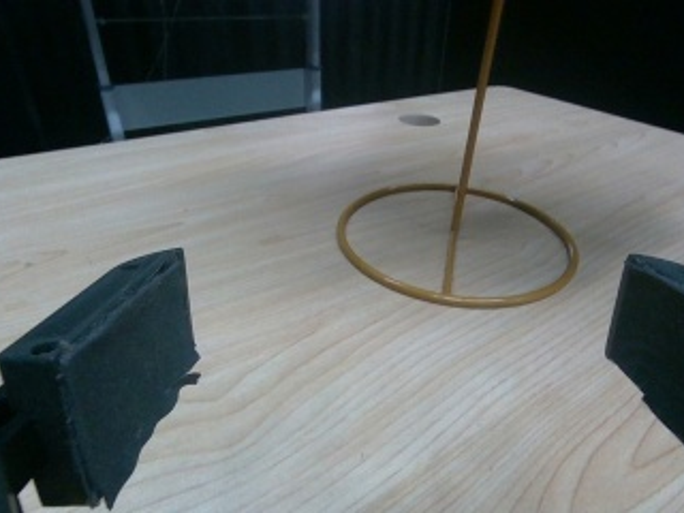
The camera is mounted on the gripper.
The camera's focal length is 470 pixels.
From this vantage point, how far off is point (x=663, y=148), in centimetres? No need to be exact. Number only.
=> 49
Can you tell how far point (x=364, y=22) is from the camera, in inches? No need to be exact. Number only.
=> 91
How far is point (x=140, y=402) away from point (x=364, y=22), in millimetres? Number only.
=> 2550
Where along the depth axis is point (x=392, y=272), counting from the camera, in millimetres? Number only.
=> 279
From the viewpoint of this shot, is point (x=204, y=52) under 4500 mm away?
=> yes
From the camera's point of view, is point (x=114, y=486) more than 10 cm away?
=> no
